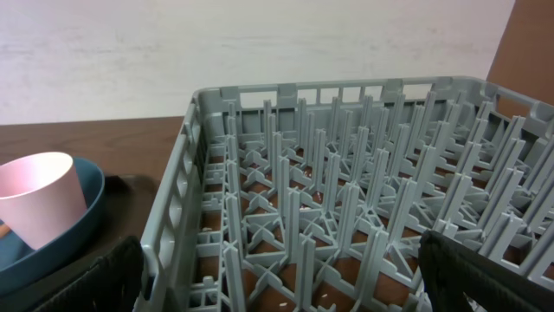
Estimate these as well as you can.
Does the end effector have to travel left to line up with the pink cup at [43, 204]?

yep

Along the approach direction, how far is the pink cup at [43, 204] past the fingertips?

The pink cup at [43, 204]: 13.8 cm.

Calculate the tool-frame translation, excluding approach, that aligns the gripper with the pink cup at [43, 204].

Move 21.1 cm left and 7.6 cm down.

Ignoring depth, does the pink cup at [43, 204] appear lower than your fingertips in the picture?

Nope.

